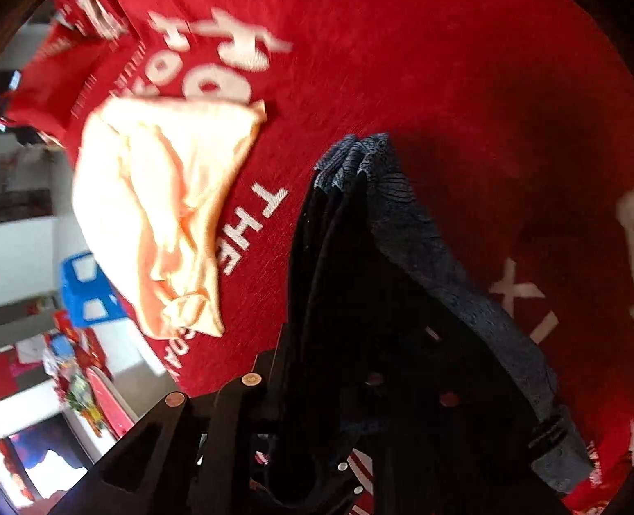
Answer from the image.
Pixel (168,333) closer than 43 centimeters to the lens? Yes
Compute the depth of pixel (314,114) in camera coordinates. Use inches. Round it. Approximately 8 inches
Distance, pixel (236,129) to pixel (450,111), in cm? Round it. Approximately 19 centimeters
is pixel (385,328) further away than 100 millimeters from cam Yes
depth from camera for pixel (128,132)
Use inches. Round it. Approximately 10 inches
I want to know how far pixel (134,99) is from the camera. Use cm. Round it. Approximately 25 centimeters
